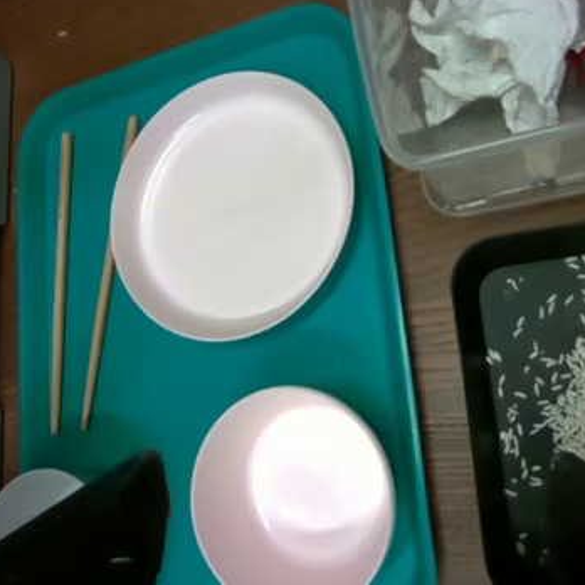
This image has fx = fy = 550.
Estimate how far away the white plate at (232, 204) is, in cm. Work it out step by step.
Real size ≈ 18.3 cm
Edge pixels: (231, 74), (231, 338)
Apparent size = 338 - 74 = 264 px
Depth = focal length · real size / apparent size = 550 · 18.3 / 264 = 38.1 cm
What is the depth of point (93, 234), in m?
0.427
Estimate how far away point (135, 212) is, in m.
0.397
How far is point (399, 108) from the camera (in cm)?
34.5
